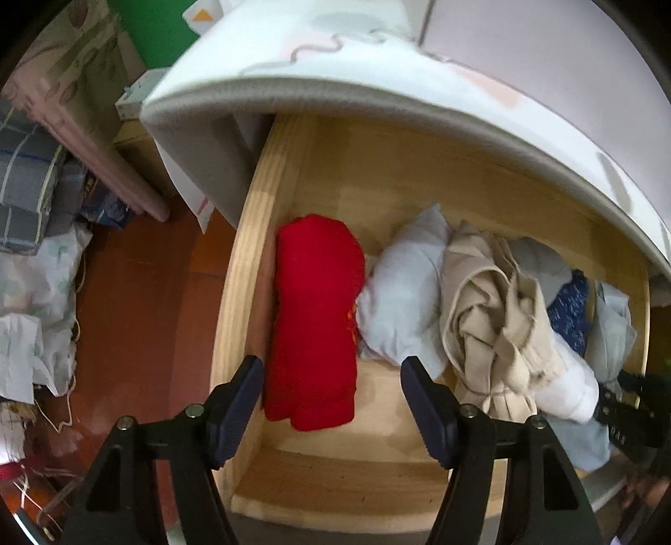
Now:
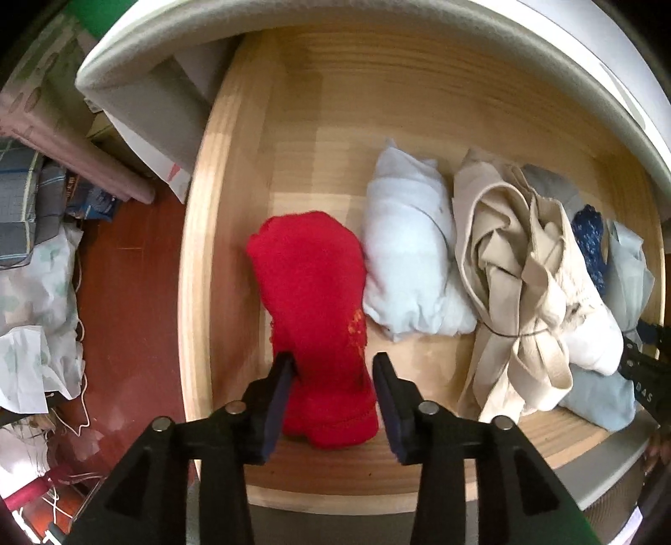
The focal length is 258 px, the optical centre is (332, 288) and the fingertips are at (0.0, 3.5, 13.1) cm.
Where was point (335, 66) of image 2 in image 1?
[362, 125]
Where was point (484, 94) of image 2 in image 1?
[491, 163]
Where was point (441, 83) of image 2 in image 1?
[452, 149]
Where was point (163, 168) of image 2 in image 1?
[195, 199]
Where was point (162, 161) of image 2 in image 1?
[195, 193]
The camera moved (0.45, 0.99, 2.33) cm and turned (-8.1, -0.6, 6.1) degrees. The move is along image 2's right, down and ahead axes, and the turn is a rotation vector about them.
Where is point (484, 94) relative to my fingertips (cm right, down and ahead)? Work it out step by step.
Match in image 1: (491, 163)
Lens distortion: too large to triangulate
Depth ≈ 15.3 cm
Right of the camera ≈ 13.9 cm
Down from the camera ≈ -17.6 cm
From the fingertips = (right, down, depth) - fingertips = (13.9, -17.6, 15.3) - (0.0, 3.5, 13.1) = (13.9, -21.1, 2.2) cm
Between the fingers? no
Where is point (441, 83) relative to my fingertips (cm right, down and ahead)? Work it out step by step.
Match in image 1: (452, 149)
Lens distortion: too large to triangulate
Depth ≈ 15.5 cm
Right of the camera ≈ 9.5 cm
Down from the camera ≈ -17.8 cm
From the fingertips = (right, down, depth) - fingertips = (9.5, -17.8, 15.5) - (0.0, 3.5, 13.1) = (9.5, -21.3, 2.4) cm
Between the fingers? no
